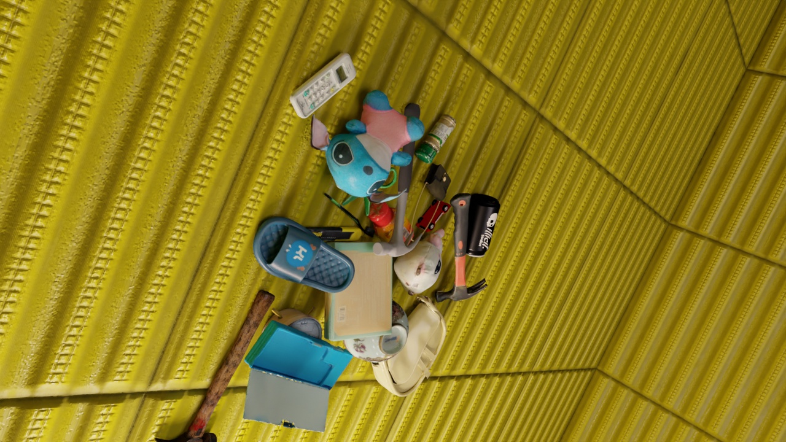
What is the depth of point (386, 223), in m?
1.17
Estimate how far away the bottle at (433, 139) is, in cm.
120.4
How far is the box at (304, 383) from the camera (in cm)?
107.3
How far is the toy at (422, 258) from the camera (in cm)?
130.1
